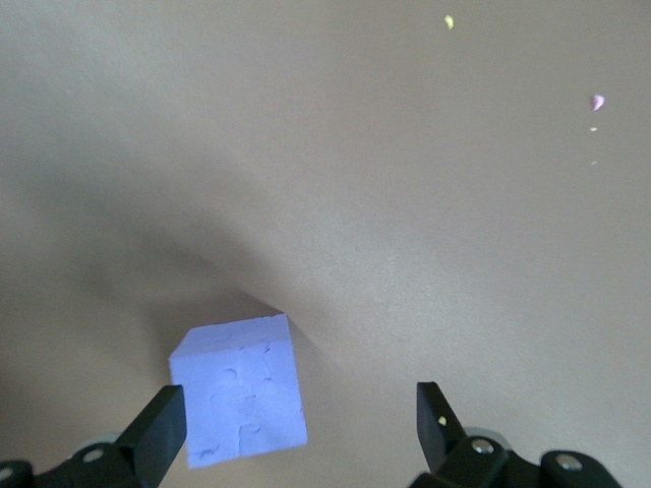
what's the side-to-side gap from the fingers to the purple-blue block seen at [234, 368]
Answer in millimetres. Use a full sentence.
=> Seen from the wrist camera, the purple-blue block seen at [234, 368] is offset from the fingertips by 38 mm left.
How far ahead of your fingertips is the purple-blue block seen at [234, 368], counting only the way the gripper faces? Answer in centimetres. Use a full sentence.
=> Counting only the direction the gripper points, the purple-blue block seen at [234, 368] is ahead of the jaw tips by 4.1 cm.
